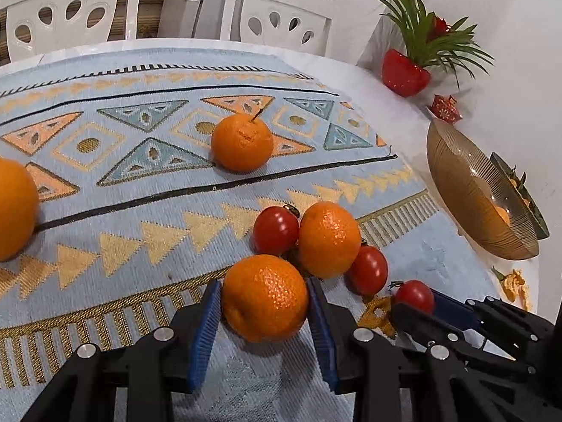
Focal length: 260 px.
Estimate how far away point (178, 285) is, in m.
0.130
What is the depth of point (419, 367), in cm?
6.2
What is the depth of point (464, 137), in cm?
36.5
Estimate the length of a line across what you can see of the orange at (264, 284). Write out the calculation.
Actual span ≈ 3.8 cm
Opposite edges: (264, 254), (264, 340)
Span in the image = 340 - 254 = 86 px
